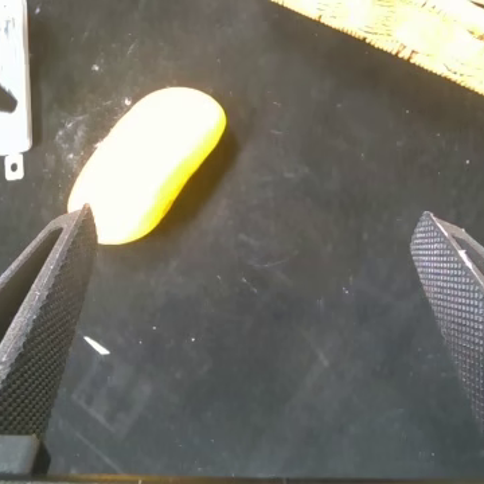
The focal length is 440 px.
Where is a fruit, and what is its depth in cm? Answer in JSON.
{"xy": [152, 160], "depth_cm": 27.1}
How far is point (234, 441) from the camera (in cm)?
29.0
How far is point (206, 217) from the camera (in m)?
0.300
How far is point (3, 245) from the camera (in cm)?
34.3
